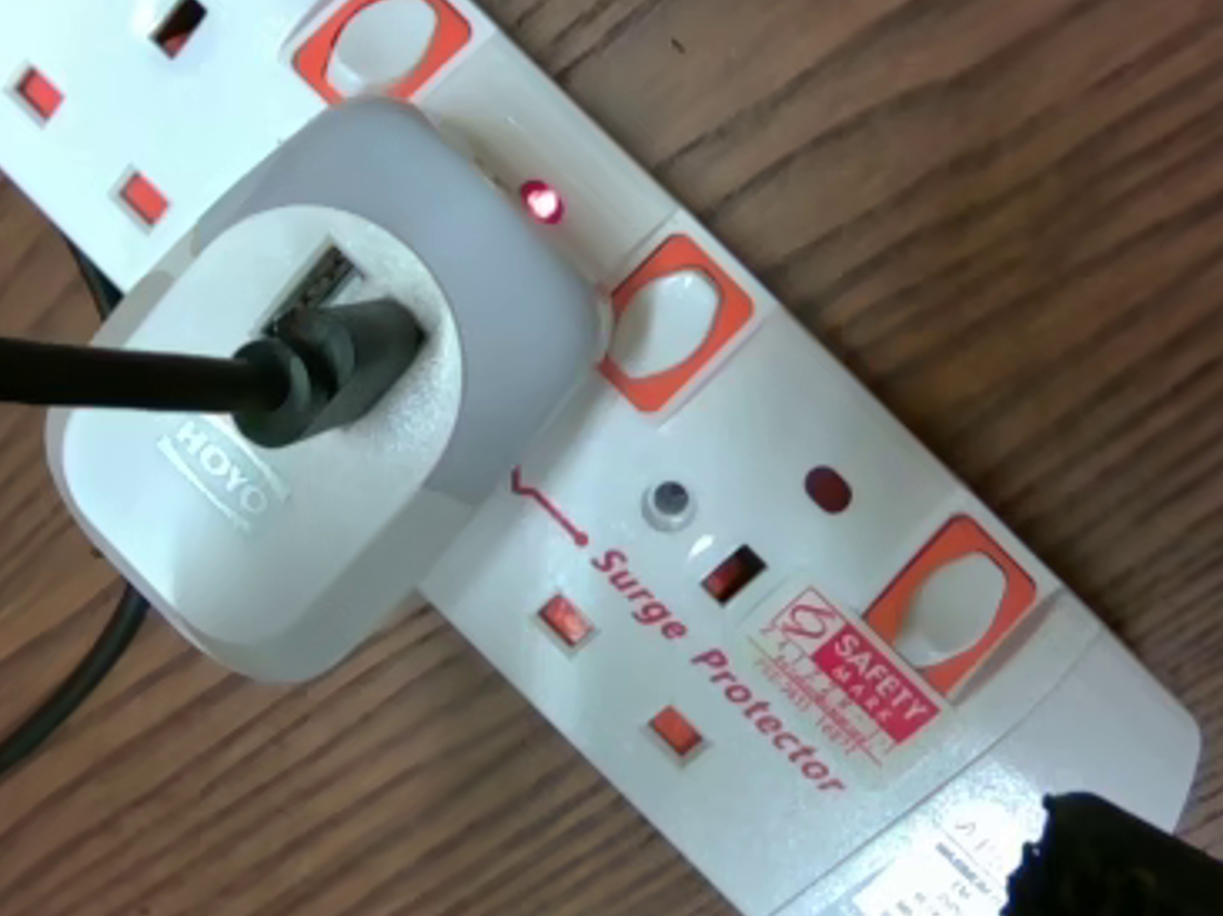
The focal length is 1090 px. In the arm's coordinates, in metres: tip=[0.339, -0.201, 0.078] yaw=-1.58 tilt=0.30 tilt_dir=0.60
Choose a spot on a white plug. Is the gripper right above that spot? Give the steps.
White plug: at (195, 539)
Spot straight below the gripper: (588, 621)
Offset right in the image ≈ -0.043 m
Offset up in the image ≈ 0.018 m
Image right, in the arm's axes = (cos(yaw), sin(yaw)) = (cos(-1.58), sin(-1.58)) = (-0.009, -1.000)
Image up, in the arm's axes = (-sin(yaw), cos(yaw)) = (1.000, -0.009)
Move = offset right × image right + offset up × image up = -0.043 × (-0.009, -1.000) + 0.018 × (1.000, -0.009) = (0.018, 0.043) m
Target = tip + move = (0.339, -0.201) + (0.018, 0.043) = (0.357, -0.158) m
Length of the move = √(0.018² + 0.043²) = 0.047 m
Lined up (within 0.02 m)? 0.047 ≥ 0.02, so no
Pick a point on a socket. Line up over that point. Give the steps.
Socket: at (793, 586)
Spot straight below the gripper: (588, 621)
Offset right in the image ≈ 0.027 m
Offset up in the image ≈ 0.007 m
Image right, in the arm's axes = (cos(yaw), sin(yaw)) = (cos(-1.58), sin(-1.58)) = (-0.009, -1.000)
Image up, in the arm's axes = (-sin(yaw), cos(yaw)) = (1.000, -0.009)
Move = offset right × image right + offset up × image up = 0.027 × (-0.009, -1.000) + 0.007 × (1.000, -0.009) = (0.007, -0.027) m
Target = tip + move = (0.339, -0.201) + (0.007, -0.027) = (0.346, -0.228) m
Length of the move = √(0.007² + (-0.027)²) = 0.028 m
Lined up already (within 0.02 m)? 0.028 ≥ 0.02, so no
